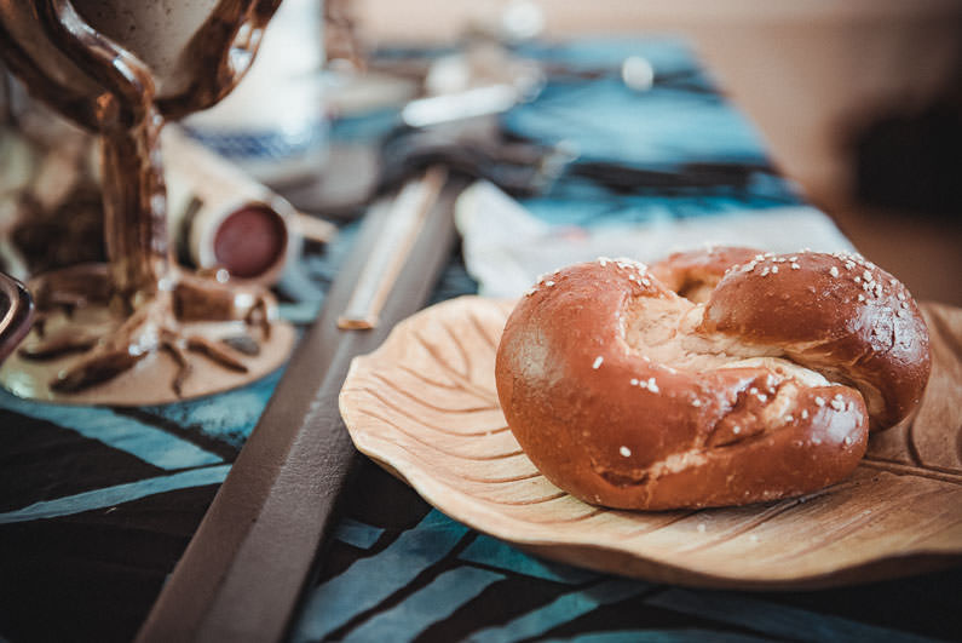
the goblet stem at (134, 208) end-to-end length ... 0.07 m
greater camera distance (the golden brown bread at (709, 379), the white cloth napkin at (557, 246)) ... The white cloth napkin
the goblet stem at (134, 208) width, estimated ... 0.02 m
